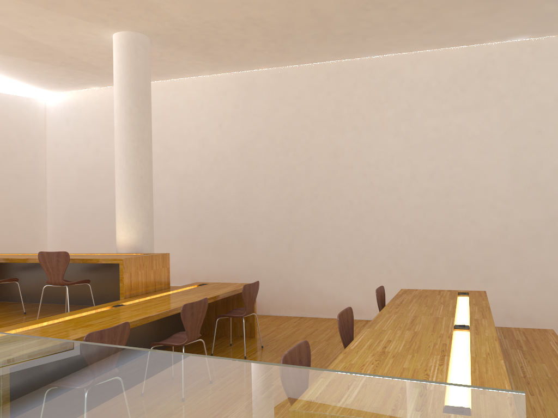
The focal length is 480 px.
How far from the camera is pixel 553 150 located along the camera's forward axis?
5.51 meters

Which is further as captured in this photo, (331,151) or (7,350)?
(331,151)

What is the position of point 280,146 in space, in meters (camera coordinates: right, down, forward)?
(0.02, -0.87, 6.72)

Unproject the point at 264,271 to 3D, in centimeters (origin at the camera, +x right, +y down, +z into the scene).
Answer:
(-20, 88, 677)

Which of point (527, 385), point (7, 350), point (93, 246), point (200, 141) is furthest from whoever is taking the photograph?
point (93, 246)

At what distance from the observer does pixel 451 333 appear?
2821 mm

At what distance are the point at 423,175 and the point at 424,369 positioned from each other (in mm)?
4184

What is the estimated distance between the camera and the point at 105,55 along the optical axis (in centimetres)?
639

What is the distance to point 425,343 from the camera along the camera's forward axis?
2.60 metres

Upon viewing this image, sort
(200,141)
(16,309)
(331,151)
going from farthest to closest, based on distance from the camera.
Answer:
(200,141) > (331,151) > (16,309)

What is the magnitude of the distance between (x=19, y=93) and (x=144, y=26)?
12.2 feet

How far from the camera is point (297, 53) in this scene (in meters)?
6.21

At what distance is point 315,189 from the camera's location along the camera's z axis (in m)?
6.52

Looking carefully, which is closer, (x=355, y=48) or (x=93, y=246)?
(x=355, y=48)

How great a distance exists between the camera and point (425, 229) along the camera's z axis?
5.99m

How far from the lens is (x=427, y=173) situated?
19.7ft

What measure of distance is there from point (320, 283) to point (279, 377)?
15.8 ft

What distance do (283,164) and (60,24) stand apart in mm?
3165

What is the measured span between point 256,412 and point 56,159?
7603mm

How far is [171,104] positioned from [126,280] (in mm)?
3610

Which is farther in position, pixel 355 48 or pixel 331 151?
pixel 331 151

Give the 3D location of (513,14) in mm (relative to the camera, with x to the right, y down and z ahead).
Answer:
(2441, -2027, 5028)

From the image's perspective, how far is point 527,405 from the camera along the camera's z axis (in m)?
2.51
